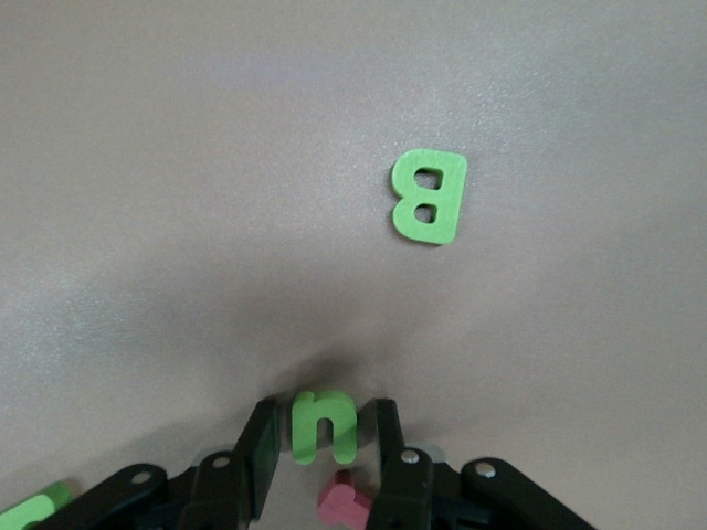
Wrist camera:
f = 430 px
How far away does the pink letter at <343, 504> sit from the point where this was shot?
A. 25 cm
B. 15 cm
C. 9 cm
D. 5 cm
B
Distance between the pink letter at <343, 504> and pixel <235, 315> please
A. 8 cm
B. 3 cm
C. 5 cm
A
If I'm looking through this camera, how far away is pixel <132, 432>?
A. 16 cm
B. 22 cm
C. 8 cm
D. 11 cm
A
Could you estimate how far pixel <235, 315> is from the camera?
A. 15 cm
B. 30 cm
C. 8 cm
D. 58 cm
A
Distance from pixel <126, 464> to pixel <76, 61>?
A. 14 cm
B. 23 cm
C. 37 cm
D. 58 cm
A
How far does the camera sit from pixel <126, 464>?
A. 34 cm
B. 16 cm
C. 7 cm
D. 74 cm
B
Tell me the distance between the camera and pixel <67, 494>.
A. 16 cm
B. 9 cm
C. 5 cm
A
